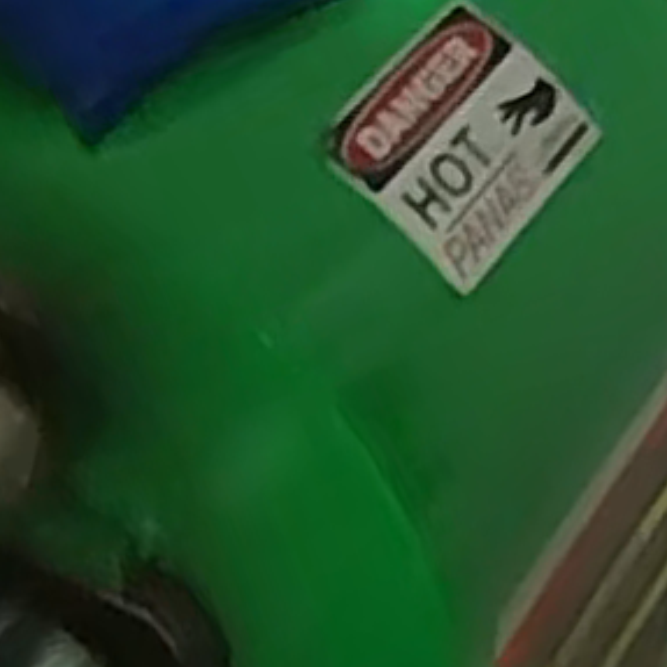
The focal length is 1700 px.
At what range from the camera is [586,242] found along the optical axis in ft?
2.195

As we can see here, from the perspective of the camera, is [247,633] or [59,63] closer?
[59,63]

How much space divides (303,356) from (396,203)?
0.094 meters

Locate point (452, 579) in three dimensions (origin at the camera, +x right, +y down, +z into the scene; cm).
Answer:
(4.6, 9.5, 65.3)

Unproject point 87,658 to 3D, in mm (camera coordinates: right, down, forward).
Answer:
(-86, 113, 588)

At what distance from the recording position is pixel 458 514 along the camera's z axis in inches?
25.75

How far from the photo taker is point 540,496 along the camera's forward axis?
0.668 meters

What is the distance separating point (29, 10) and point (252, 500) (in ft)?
0.636

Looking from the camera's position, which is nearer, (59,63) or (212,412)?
(59,63)

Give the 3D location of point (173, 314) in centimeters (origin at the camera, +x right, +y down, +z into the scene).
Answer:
(-5.5, -0.6, 58.8)

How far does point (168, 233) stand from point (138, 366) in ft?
0.158

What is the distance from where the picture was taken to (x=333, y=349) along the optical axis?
24.53 inches

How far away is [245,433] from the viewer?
61.7 cm

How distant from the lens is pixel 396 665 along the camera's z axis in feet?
2.121

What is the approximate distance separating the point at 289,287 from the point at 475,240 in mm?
80

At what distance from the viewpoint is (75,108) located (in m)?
0.539

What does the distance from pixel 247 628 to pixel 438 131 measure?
199 millimetres

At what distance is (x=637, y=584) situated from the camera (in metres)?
0.742

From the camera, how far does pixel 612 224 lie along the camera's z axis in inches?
26.49

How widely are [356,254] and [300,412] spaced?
0.203 feet
